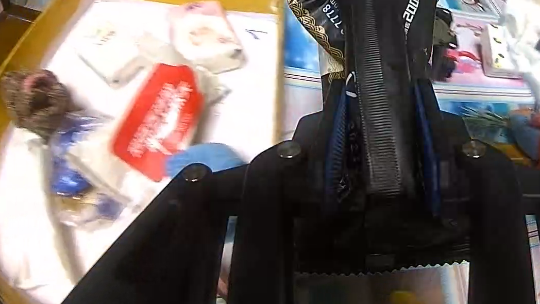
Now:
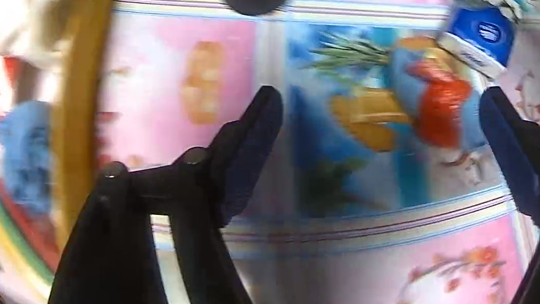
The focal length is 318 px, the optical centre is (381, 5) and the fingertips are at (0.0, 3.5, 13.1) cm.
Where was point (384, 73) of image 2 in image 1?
[507, 133]
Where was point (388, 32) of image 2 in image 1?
[503, 106]
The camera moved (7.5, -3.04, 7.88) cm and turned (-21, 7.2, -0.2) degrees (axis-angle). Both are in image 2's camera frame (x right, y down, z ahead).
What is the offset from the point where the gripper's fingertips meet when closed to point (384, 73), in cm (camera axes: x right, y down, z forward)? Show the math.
Match in image 1: (507, 133)
Lens distortion: too large to triangulate
Estimated depth ≈ 20.7 cm
Right of the camera ≈ 0.2 cm
Down from the camera ≈ 4.6 cm
Offset = (right, down, depth) - fingertips = (0.2, 4.6, 20.7) - (0.0, 3.5, 13.1) = (0.2, 1.1, 7.6) cm
Would closing now pinch that exact spot? no
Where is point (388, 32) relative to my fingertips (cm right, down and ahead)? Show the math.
Match in image 1: (503, 106)
Lens distortion: too large to triangulate
Estimated depth ≈ 22.8 cm
Right of the camera = (x - centre x) · depth / focal length = (388 - 381) · 22.8 / 318 = 0.5 cm
Down from the camera = (y - centre y) · depth / focal length = (32 - 5) · 22.8 / 318 = 1.9 cm
Offset = (right, down, depth) - fingertips = (0.5, 1.9, 22.8) - (0.0, 3.5, 13.1) = (0.5, -1.6, 9.7) cm
Would closing now pinch that exact spot? no
